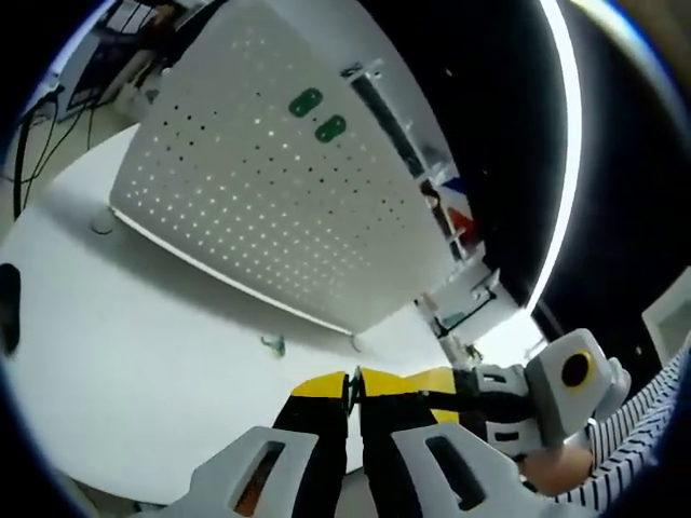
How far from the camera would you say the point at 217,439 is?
18.6cm

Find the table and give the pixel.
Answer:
[130,356]

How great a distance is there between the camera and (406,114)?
8.395ft

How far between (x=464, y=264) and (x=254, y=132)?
497.2 cm

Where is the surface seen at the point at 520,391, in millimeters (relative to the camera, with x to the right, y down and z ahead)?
(127, 93, 113)

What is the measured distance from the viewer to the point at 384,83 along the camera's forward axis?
2.18 metres

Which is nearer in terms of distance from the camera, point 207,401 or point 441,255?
point 207,401

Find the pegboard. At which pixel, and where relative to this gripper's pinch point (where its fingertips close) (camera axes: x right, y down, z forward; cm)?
[270,194], offset (-11.1, -15.2, 18.5)

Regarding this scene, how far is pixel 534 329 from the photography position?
3.80 m

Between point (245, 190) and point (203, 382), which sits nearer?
point (203, 382)

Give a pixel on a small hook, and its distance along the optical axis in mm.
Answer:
[273,344], 396 mm

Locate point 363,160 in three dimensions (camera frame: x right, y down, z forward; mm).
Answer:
(21, -153, 313)

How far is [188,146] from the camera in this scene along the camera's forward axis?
0.21m

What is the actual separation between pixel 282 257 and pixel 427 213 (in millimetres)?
287

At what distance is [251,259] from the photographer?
0.38 m

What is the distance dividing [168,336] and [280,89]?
1.144 feet

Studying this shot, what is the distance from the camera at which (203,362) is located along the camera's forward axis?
9.95 inches

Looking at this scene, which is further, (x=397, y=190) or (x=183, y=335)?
(x=397, y=190)

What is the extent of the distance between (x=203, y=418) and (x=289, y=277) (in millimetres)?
302

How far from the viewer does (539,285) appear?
3.01 meters
